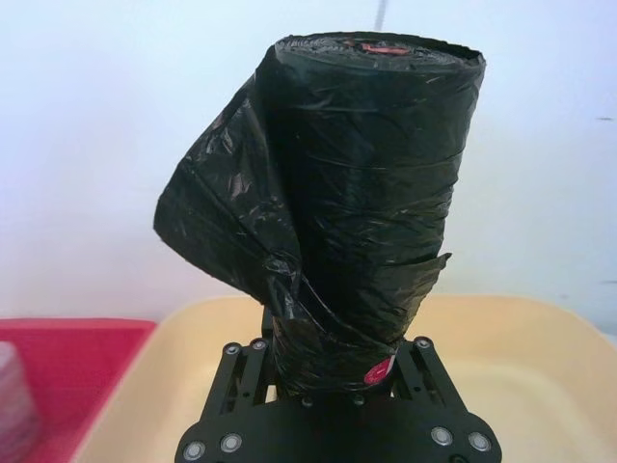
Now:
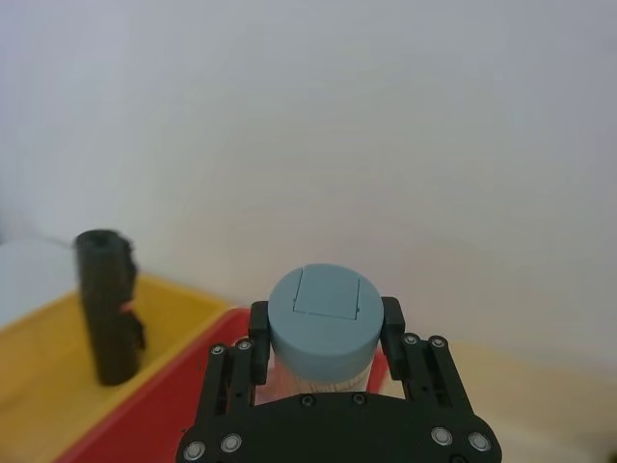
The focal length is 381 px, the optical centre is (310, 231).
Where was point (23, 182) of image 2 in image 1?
out of view
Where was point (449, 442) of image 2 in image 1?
on the gripper
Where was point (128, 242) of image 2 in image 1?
out of view
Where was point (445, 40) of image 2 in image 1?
out of view
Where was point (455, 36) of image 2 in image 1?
out of view
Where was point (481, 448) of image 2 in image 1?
on the gripper
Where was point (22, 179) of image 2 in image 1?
out of view
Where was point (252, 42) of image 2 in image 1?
out of view
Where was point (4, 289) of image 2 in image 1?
out of view
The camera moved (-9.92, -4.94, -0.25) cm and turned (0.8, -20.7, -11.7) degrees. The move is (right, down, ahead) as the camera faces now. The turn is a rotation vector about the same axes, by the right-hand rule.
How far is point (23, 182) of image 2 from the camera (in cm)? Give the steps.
Same point in image 1: out of view, so can't triangulate
Estimated depth: about 68.0 cm
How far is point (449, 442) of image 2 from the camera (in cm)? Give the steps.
Same point in image 1: it moves with the camera, so can't triangulate
Estimated depth: about 9.6 cm
